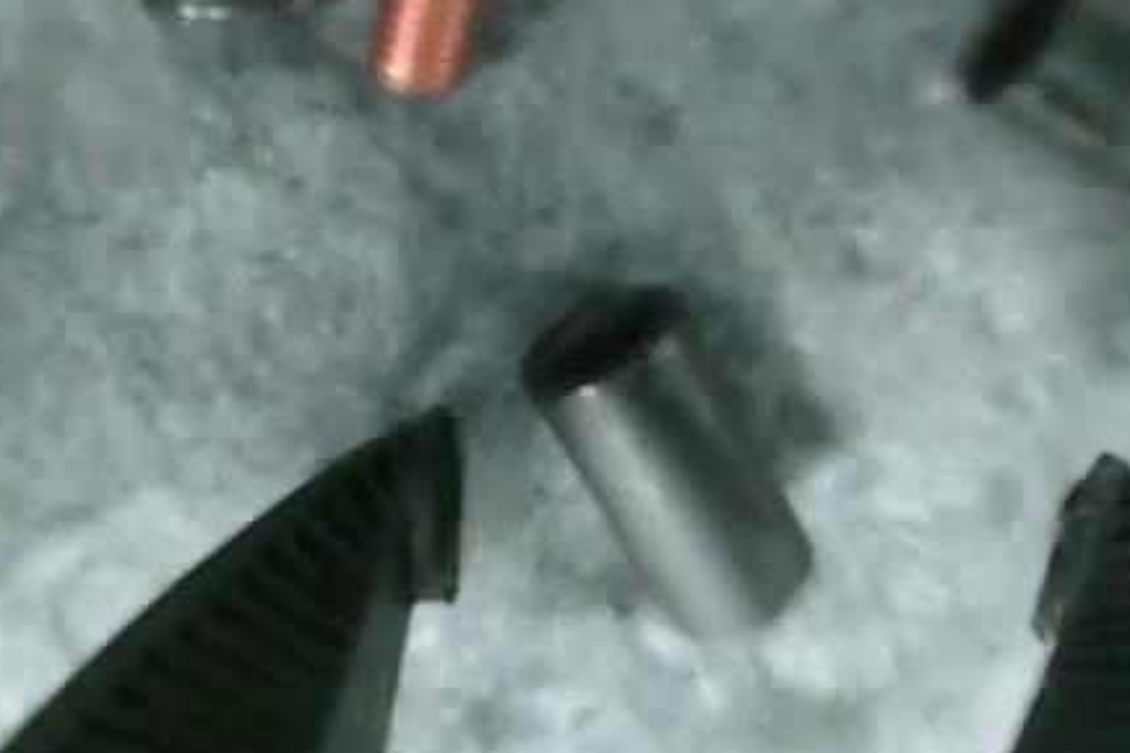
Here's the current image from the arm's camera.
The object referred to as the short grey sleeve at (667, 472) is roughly 4 cm long.
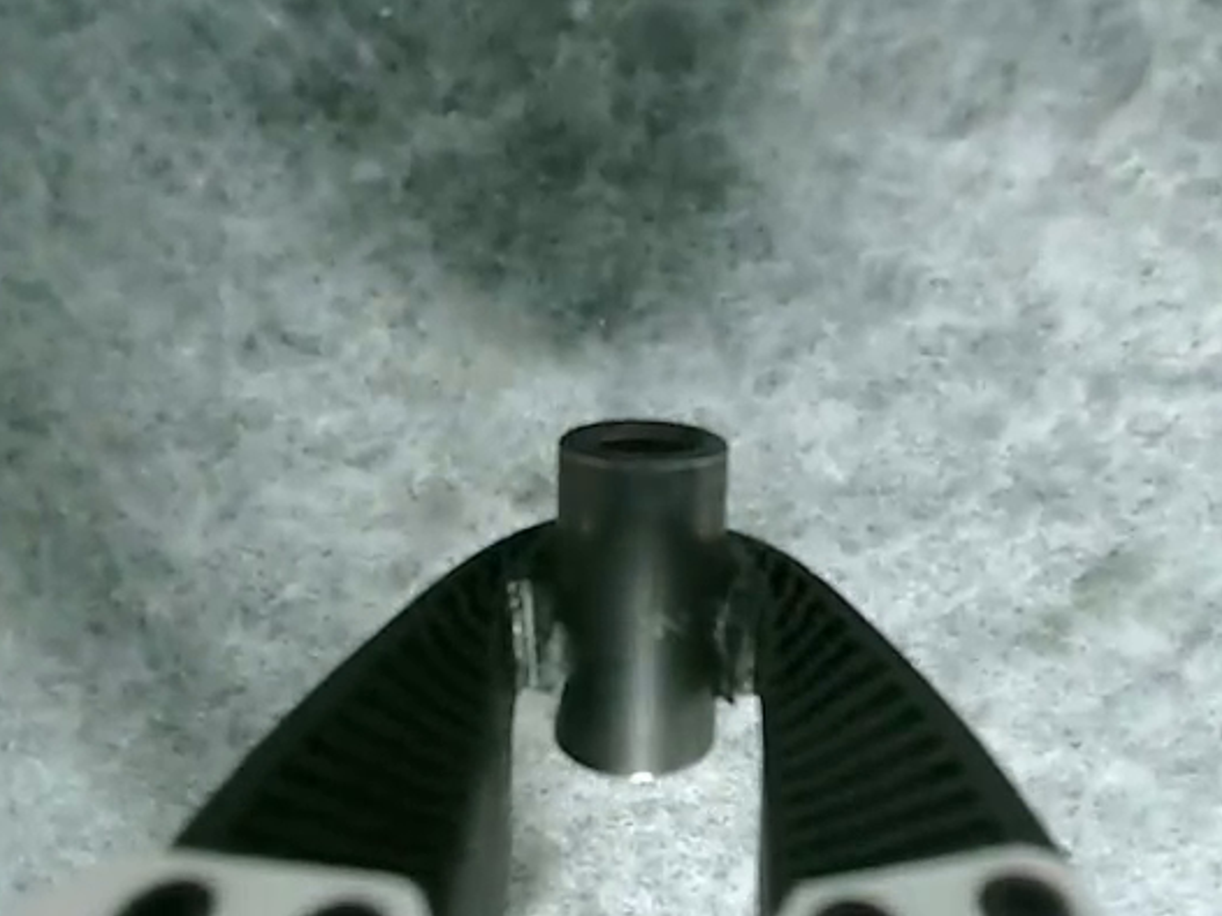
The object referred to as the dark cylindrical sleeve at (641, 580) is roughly 4 cm long.
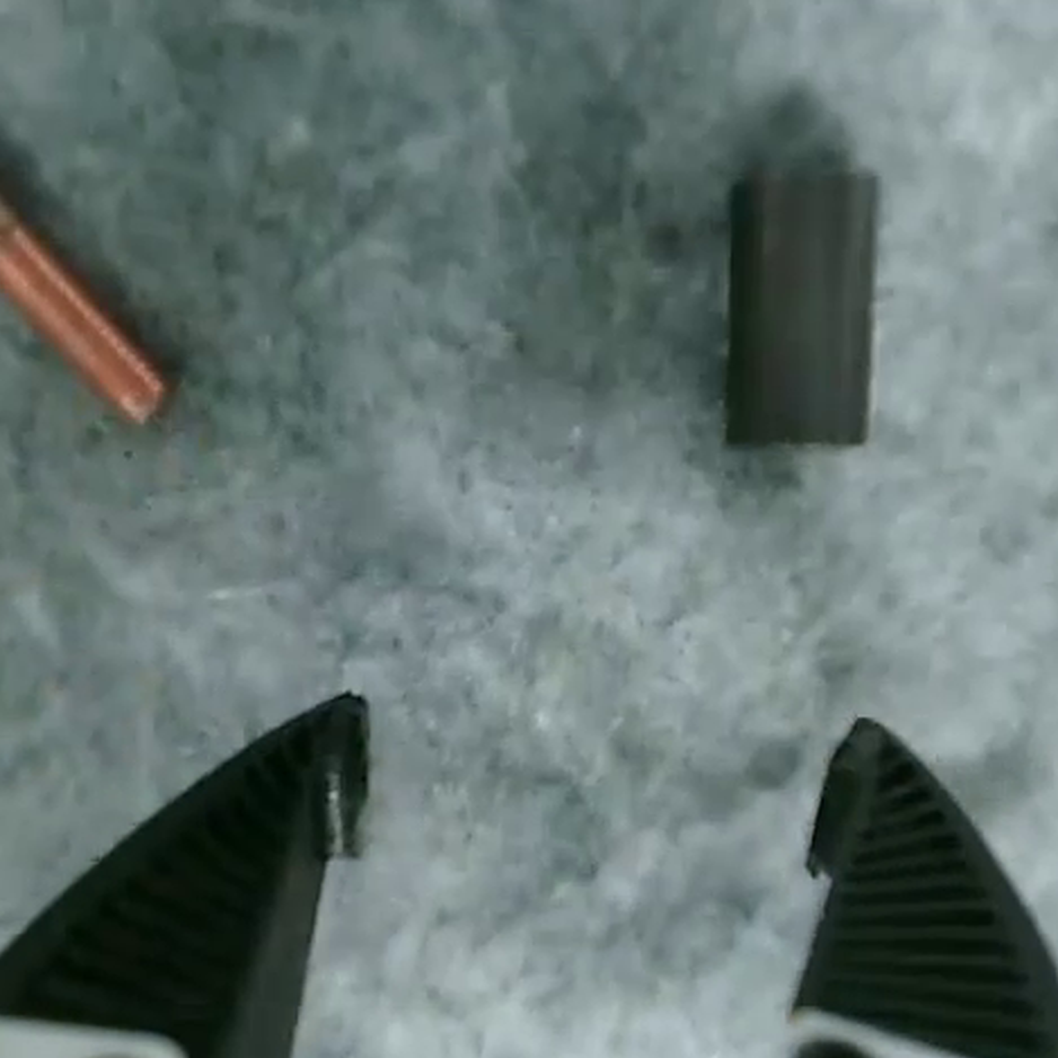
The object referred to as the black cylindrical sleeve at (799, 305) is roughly 3 cm long.
